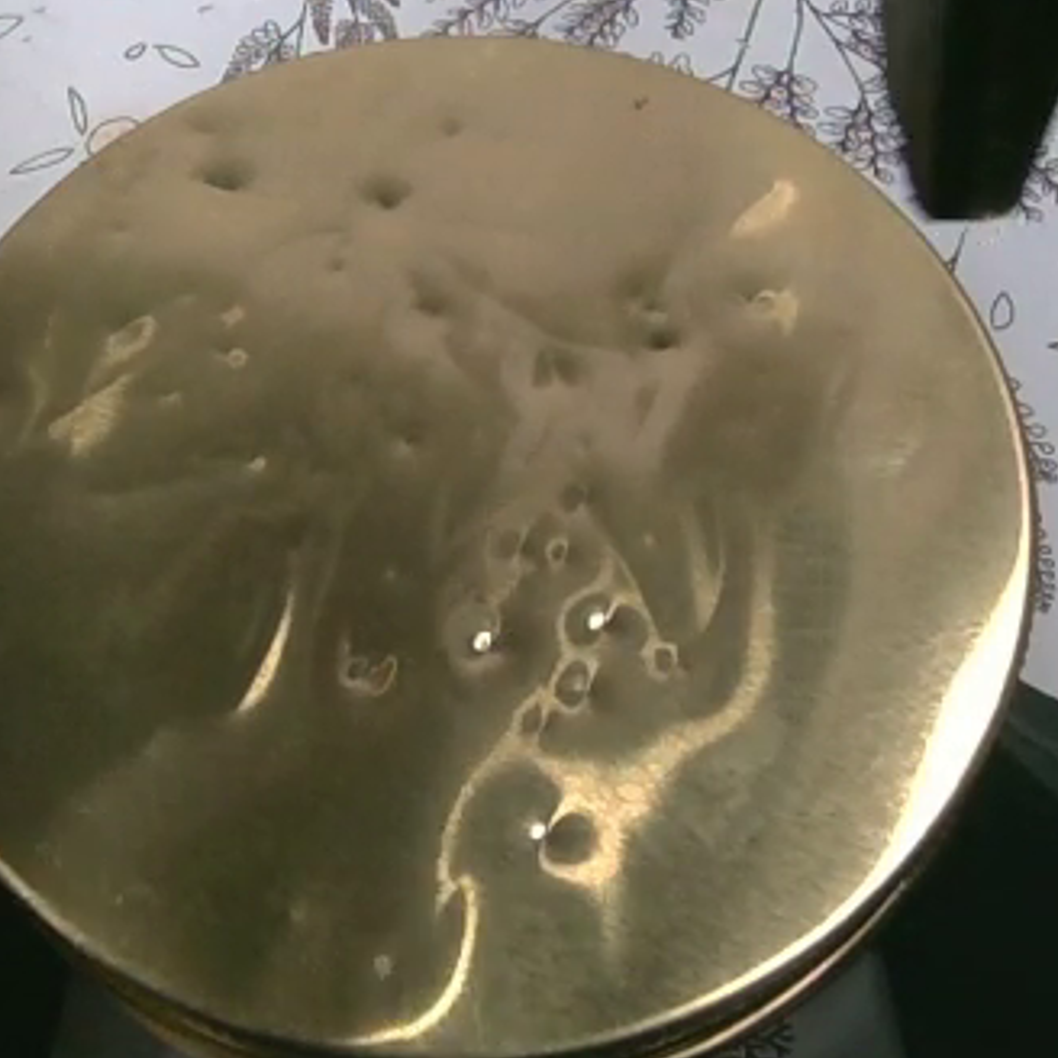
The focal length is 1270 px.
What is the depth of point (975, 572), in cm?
8.3
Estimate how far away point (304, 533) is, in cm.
8.6
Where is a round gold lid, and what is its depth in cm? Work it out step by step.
Location: (449, 549)
Opposite edges: (64, 180), (863, 936)
Size in the image = sqrt((863 - 64)**2 + (936 - 180)**2) = 1100 px
Physical size ~ 8.0 cm
Distance = focal length * physical size / size in the image = 1270 * 8.0 / 1100 = 9.2 cm
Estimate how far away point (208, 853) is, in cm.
7.6
